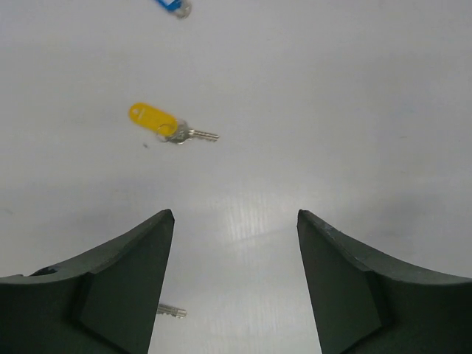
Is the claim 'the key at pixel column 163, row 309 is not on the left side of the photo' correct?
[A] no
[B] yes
[A] no

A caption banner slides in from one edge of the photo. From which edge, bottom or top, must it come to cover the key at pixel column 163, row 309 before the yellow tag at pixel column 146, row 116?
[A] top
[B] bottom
[B] bottom

